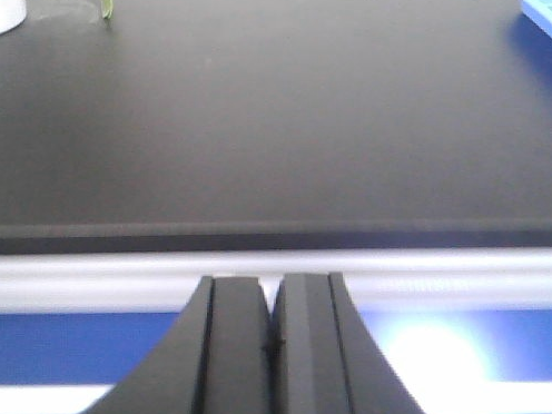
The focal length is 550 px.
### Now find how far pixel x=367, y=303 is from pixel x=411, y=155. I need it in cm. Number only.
10.9

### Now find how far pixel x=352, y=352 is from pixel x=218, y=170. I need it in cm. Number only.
29.3

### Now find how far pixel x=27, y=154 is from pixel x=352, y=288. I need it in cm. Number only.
24.7

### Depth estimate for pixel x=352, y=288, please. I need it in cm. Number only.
32.9

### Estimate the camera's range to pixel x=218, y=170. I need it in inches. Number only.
14.8

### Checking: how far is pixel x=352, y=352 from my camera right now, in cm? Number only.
9.0

